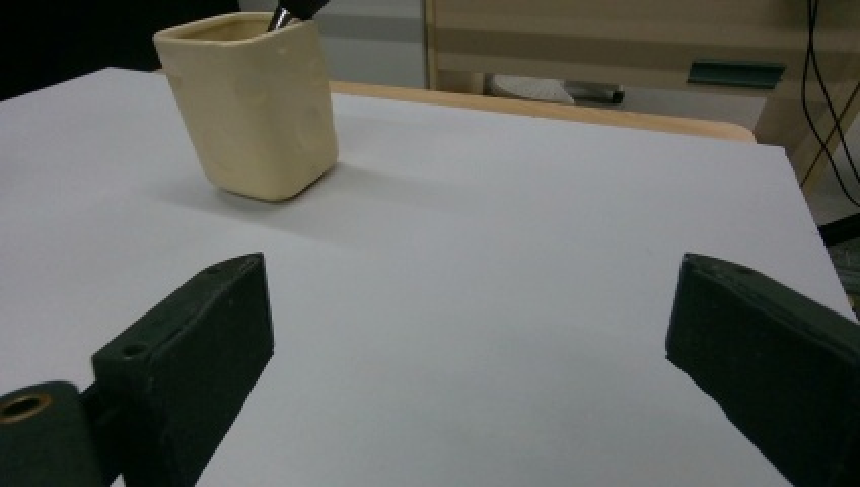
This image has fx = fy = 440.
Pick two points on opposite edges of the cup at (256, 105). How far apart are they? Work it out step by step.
Actual span ≈ 9.9 cm
Opposite edges: (184, 124), (330, 87)
Span in the image = √((330 - 184)² + (124 - 87)²) = 151 px
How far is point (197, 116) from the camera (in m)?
0.28
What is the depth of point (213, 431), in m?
0.06
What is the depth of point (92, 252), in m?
0.28
